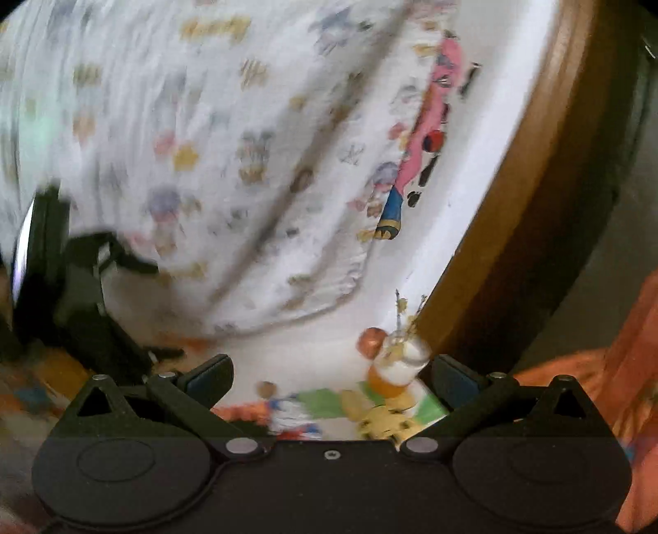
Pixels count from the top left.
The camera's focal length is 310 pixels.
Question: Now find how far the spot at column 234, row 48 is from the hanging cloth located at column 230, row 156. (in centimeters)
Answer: 11.9 cm

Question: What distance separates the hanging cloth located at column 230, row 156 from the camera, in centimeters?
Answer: 29.4 cm

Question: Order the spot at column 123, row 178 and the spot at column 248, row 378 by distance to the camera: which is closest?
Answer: the spot at column 123, row 178

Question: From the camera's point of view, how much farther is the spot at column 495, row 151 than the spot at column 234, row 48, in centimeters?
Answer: 21.5 cm

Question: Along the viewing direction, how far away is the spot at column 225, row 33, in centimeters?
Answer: 21.5 cm

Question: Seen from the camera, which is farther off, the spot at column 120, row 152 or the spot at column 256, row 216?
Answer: the spot at column 256, row 216

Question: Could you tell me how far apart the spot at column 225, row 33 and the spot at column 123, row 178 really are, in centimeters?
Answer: 18.1 cm

